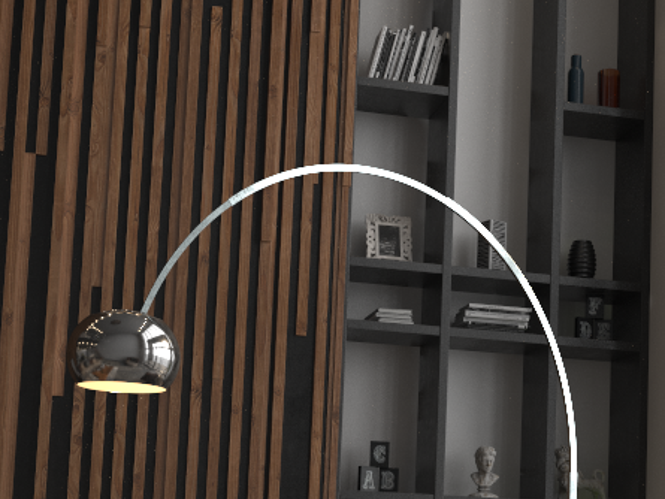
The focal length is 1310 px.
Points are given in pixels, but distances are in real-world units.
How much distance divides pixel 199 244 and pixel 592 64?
91.1 inches

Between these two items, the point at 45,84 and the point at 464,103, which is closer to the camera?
the point at 45,84

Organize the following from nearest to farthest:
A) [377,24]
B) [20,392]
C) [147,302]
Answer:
[147,302], [20,392], [377,24]

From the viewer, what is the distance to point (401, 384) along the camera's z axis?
19.8 feet

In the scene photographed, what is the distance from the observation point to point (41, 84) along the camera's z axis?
5496 millimetres

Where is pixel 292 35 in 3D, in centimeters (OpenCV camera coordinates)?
(-17, -90, 575)

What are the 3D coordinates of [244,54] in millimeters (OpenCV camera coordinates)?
(-371, -812, 5716)

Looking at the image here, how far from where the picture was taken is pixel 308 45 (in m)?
5.78

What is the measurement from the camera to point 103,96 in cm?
554

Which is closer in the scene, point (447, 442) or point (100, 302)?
point (100, 302)

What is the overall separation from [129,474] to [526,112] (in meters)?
2.66

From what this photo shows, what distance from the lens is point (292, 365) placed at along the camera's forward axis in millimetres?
5456

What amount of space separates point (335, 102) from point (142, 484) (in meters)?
1.82

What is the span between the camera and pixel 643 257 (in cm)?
605

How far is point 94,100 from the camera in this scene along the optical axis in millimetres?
5525

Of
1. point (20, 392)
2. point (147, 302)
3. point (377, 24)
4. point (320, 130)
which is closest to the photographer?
point (147, 302)

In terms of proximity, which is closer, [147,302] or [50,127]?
[147,302]

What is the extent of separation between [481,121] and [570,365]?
1.24 m

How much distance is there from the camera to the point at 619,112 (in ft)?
20.3

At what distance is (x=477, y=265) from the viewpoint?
19.9 ft

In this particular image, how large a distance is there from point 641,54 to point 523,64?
565 millimetres

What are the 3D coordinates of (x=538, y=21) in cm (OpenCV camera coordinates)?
(100, -108, 649)

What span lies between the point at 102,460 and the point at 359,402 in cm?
130
